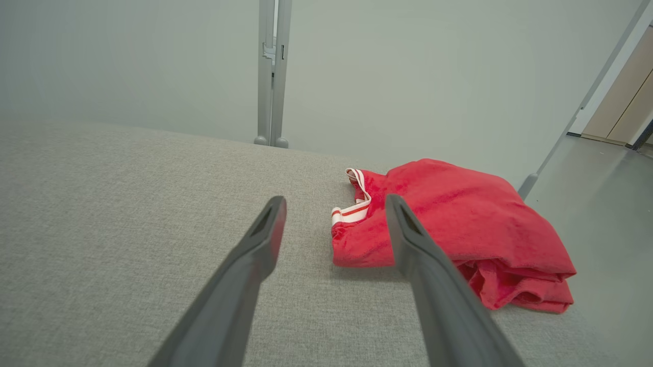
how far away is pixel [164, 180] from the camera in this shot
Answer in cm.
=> 29.6 cm
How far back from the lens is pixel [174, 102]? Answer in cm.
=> 63.9 cm
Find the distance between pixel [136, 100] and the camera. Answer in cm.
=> 63.2 cm
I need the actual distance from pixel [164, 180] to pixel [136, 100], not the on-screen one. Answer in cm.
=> 49.1 cm
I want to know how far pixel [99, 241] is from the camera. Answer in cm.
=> 21.5 cm
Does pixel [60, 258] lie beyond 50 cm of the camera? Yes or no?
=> No
